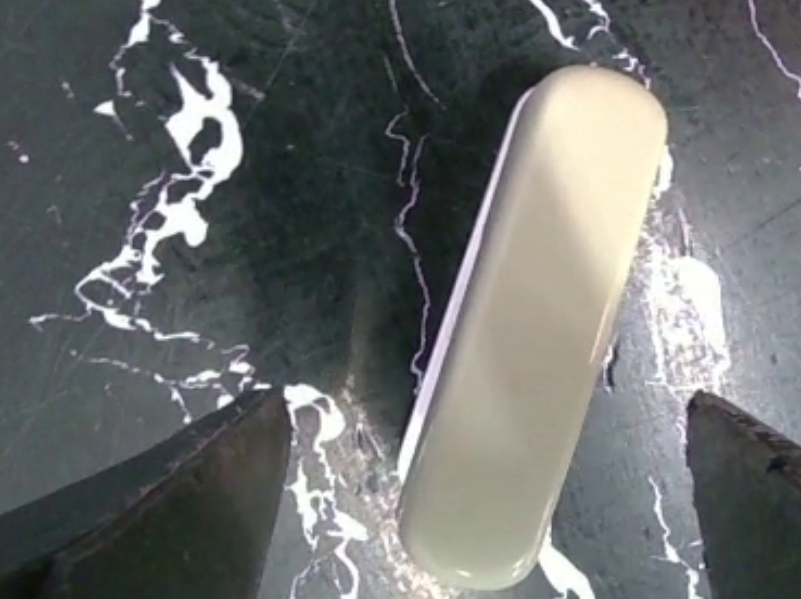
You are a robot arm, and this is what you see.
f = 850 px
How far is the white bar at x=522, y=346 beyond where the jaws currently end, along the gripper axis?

1.5 centimeters

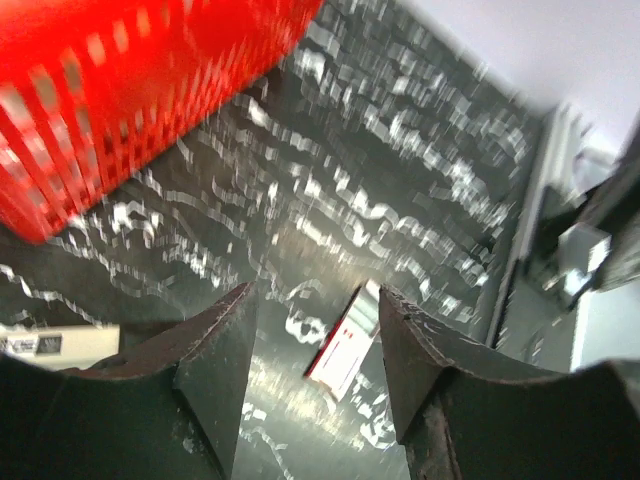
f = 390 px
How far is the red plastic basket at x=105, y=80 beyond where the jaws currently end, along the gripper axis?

12.4 centimeters

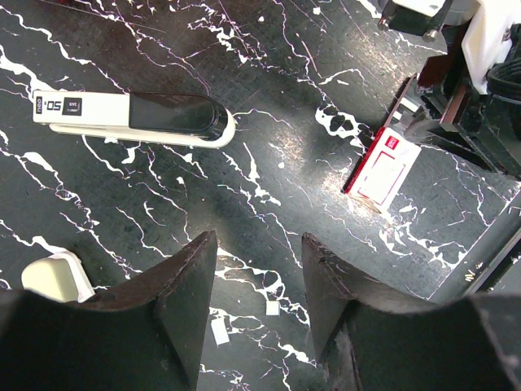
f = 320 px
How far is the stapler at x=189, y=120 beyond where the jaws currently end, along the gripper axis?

9.8 centimeters

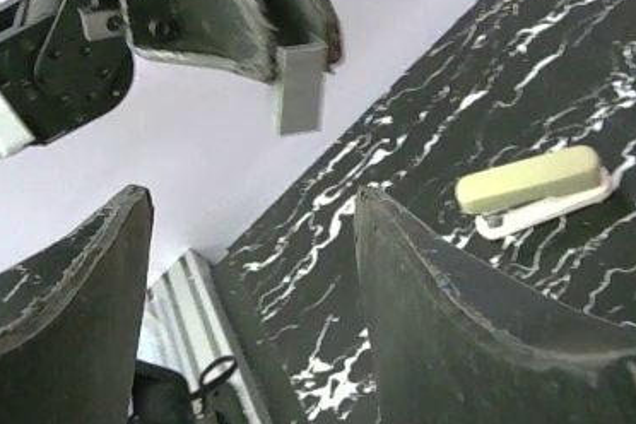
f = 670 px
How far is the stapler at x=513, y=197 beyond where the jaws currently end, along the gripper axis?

19.4 centimeters

